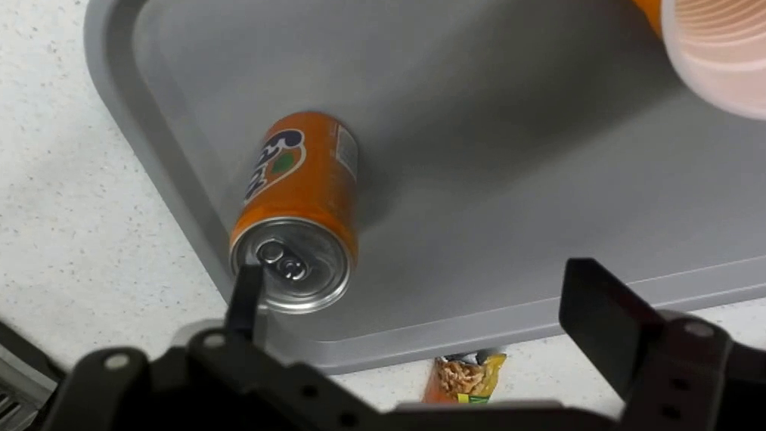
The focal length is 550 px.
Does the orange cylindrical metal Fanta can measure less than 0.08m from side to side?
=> Yep.
